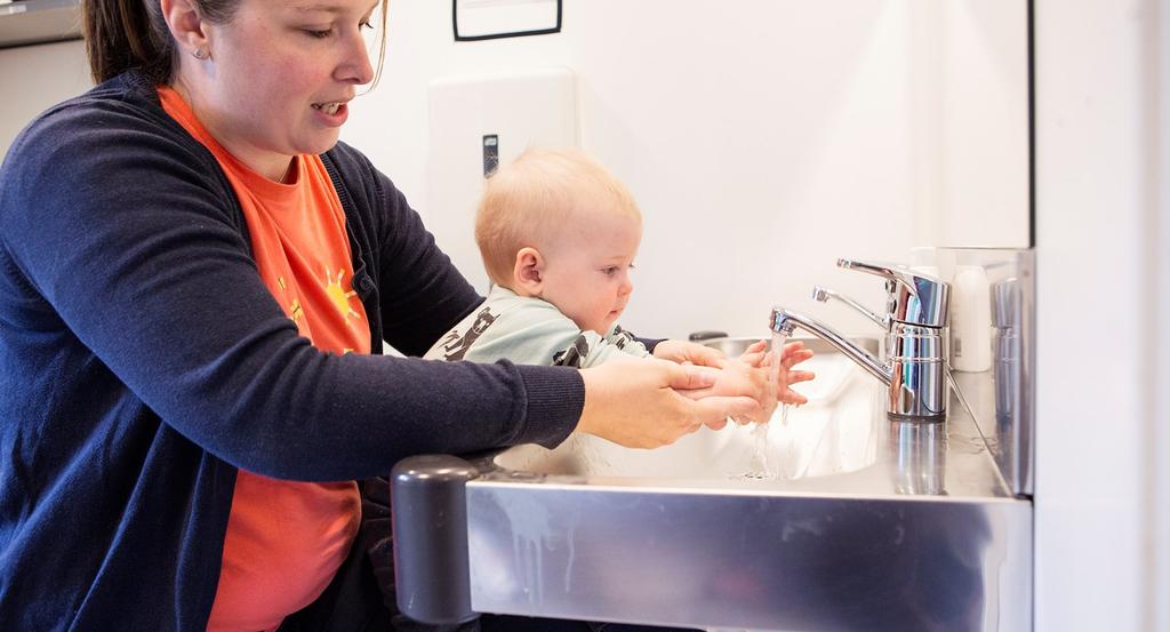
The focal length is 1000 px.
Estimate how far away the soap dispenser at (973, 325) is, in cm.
101.3
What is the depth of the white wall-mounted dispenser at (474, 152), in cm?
172.2
